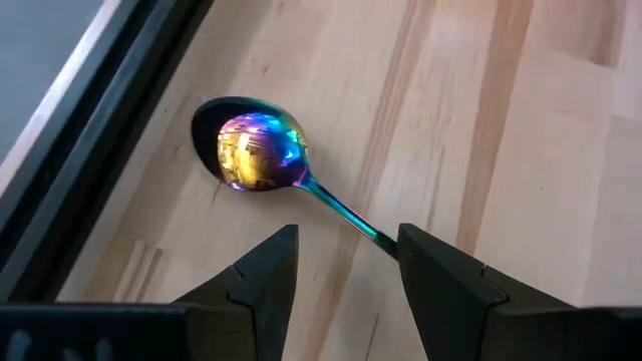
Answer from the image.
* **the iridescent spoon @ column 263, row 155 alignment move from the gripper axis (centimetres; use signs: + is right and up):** (-3, 3)
